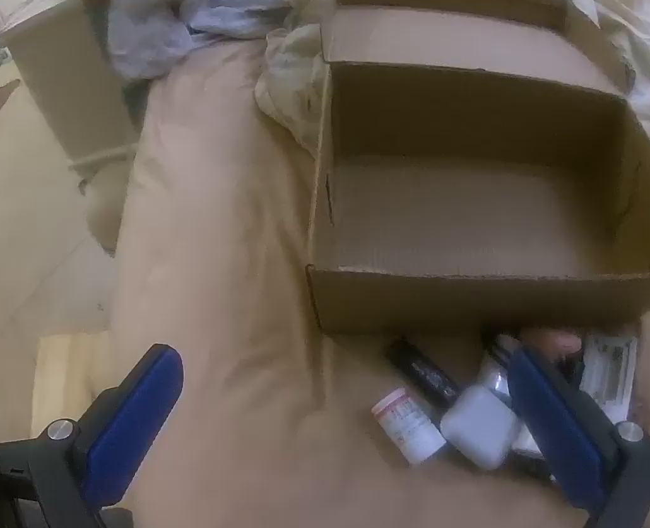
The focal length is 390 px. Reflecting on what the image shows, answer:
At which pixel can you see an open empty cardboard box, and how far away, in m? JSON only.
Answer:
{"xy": [483, 289], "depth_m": 0.195}

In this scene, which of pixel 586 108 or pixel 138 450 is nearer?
pixel 138 450

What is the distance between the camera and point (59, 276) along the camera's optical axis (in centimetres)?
86.7

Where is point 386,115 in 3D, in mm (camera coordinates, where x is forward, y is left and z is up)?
(308, -51, 124)

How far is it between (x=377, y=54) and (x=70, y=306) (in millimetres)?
923

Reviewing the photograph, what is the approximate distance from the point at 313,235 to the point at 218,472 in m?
0.166

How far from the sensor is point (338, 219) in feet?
1.049

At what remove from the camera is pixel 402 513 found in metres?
0.203

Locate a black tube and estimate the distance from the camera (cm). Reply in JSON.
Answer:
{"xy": [423, 371], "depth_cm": 24.4}

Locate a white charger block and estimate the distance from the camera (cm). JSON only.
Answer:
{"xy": [479, 424], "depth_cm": 20.9}

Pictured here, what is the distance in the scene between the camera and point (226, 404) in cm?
24.7

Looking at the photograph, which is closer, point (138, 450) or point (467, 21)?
point (138, 450)

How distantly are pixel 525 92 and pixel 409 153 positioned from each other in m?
0.123

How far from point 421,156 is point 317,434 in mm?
257

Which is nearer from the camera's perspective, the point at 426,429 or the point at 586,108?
the point at 426,429

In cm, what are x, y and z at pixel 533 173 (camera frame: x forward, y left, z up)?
(33.8, -20.6, 8.7)

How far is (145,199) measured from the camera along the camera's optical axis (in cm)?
34.6

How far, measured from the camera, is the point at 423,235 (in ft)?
1.012

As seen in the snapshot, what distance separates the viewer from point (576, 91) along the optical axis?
25.8 cm

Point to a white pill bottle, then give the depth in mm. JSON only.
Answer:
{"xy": [407, 424], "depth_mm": 218}

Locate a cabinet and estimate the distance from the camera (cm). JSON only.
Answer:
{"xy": [59, 55], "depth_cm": 57.9}

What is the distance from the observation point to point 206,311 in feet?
0.928
